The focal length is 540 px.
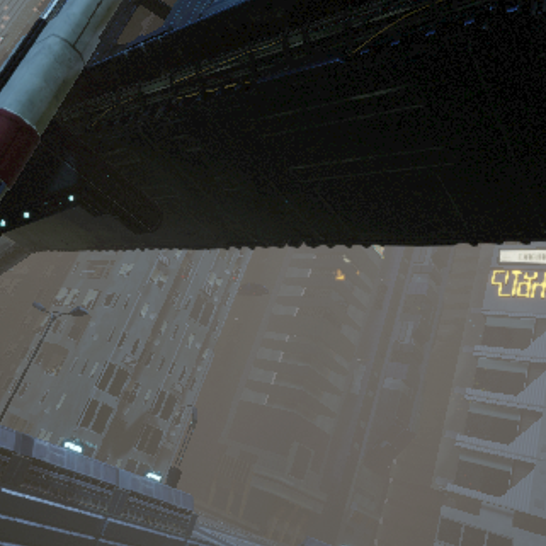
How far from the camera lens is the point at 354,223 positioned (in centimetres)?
1039

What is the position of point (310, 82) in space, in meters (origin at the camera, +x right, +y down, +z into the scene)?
(0.49, -2.63, 7.44)

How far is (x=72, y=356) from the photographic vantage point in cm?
4463

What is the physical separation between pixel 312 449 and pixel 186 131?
2376 inches

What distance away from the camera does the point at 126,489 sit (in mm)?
27585

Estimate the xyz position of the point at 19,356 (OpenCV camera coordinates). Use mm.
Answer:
(-23716, 7662, 49648)

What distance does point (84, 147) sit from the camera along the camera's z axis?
35.6ft

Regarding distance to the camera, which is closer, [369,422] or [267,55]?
[267,55]

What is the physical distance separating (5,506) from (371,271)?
198 feet

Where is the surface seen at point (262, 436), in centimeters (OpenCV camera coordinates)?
(-141, 1892, 6395)

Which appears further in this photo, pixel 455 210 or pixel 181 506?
pixel 181 506

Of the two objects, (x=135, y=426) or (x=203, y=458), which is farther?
(x=203, y=458)

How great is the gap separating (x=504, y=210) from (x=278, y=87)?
3.97 m

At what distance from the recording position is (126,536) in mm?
26922

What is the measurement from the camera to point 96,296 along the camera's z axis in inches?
1870

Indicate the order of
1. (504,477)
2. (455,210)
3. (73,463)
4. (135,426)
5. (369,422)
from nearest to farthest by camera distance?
(455,210) → (73,463) → (135,426) → (504,477) → (369,422)

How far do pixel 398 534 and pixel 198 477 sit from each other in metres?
34.7

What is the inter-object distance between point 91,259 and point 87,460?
2829 cm

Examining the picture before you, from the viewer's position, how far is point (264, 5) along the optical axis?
294 inches

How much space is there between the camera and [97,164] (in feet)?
36.4

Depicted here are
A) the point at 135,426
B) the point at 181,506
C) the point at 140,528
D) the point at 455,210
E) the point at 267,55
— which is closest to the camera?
the point at 267,55

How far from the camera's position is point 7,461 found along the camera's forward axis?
74.2 feet

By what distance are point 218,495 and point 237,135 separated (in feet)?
200
